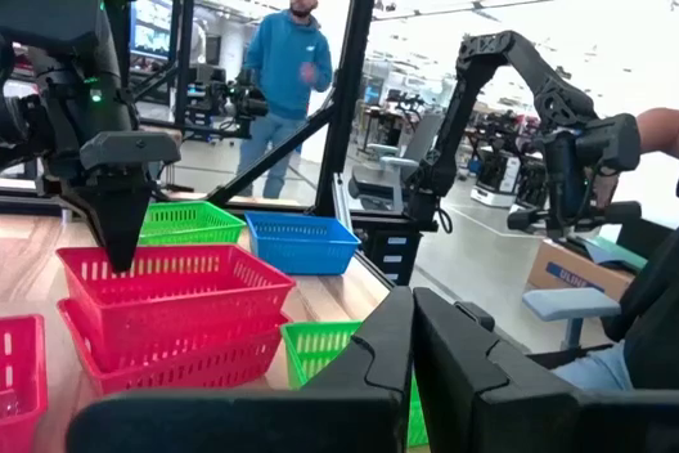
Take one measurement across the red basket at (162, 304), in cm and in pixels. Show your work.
Physical size ≈ 14.6 cm
Opposite edges: (84, 310), (266, 264)
Size in the image = √((266 - 84)² + (310 - 264)²) = 188 px
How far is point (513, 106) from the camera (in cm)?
398.0
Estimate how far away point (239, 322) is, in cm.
33.9
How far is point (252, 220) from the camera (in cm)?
66.2
